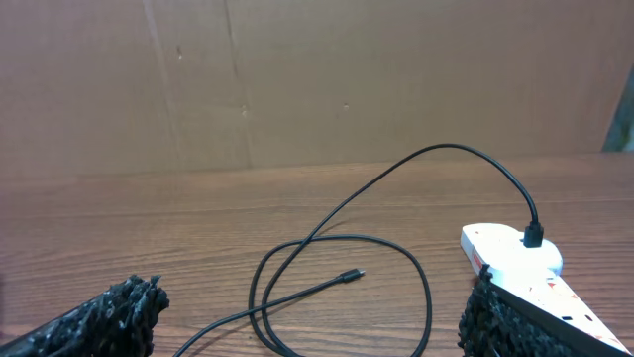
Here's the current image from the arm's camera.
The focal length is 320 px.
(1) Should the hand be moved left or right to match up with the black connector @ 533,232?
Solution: right
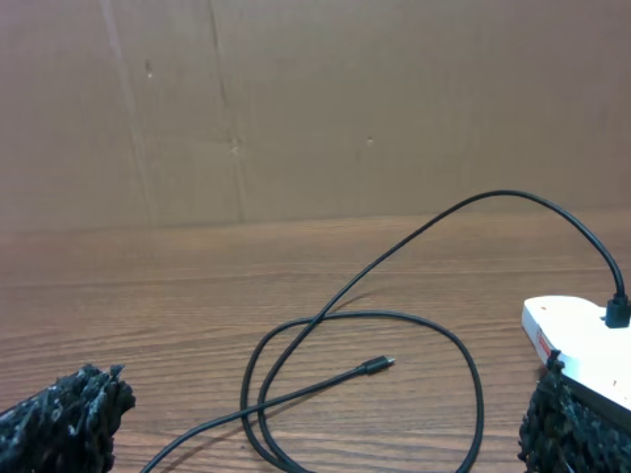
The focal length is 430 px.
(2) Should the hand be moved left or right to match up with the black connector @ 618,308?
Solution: right
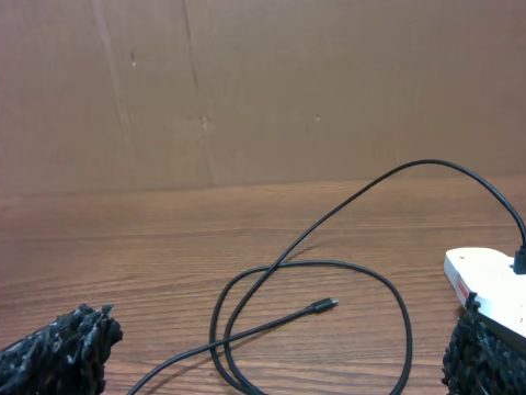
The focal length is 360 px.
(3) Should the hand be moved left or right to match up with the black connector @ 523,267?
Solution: right
